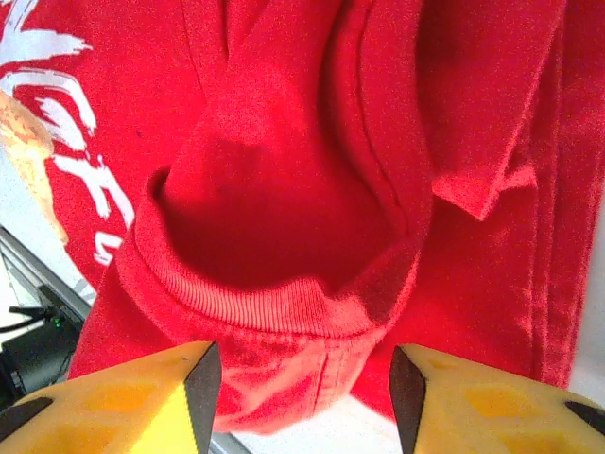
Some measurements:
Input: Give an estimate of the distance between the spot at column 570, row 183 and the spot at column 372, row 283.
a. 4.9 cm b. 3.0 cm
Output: a.
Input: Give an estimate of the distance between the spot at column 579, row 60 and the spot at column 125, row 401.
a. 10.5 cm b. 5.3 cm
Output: a.
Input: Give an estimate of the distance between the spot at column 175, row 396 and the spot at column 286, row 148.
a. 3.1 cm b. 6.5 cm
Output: b.
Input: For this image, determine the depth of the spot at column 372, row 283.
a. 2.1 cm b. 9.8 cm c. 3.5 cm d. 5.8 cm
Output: b.
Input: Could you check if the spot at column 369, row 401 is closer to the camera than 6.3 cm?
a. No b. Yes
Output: a.
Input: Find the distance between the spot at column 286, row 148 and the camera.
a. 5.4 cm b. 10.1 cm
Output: b.
